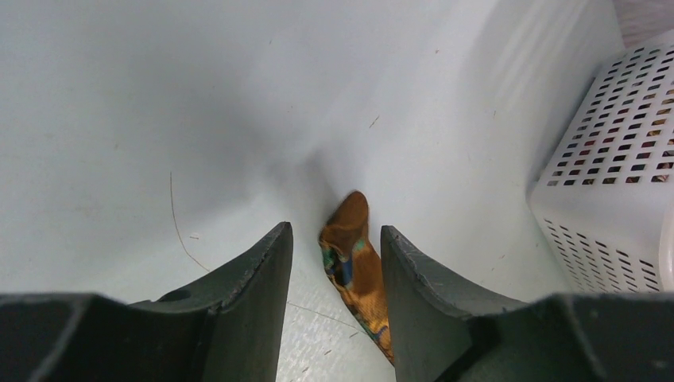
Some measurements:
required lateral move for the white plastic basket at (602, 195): Right
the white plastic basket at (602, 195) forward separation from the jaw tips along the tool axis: 6 centimetres
